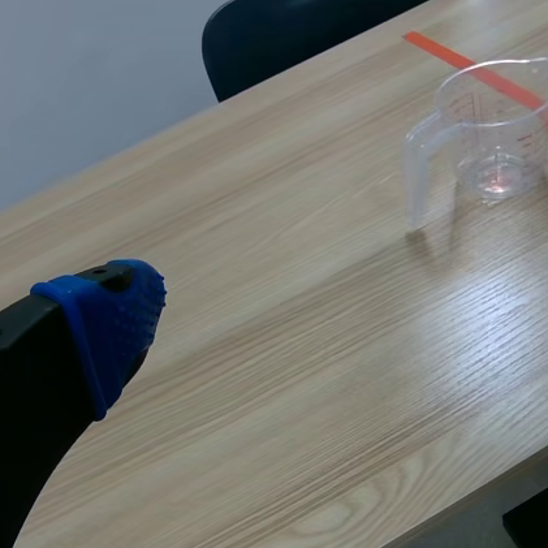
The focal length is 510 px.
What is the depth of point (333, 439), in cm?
32.6
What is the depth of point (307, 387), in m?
0.358
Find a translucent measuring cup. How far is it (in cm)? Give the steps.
Position in the image: (484, 154)
Endpoints: (457, 72), (499, 200)
Size in the image = √((499 − 457)² + (200 − 72)²) = 135 px
Actual size ≈ 11.2 cm
Depth = focal length × actual size ÷ size in the image = 510 × 11.2 ÷ 135 = 42.3 cm
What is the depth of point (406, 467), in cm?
30.1
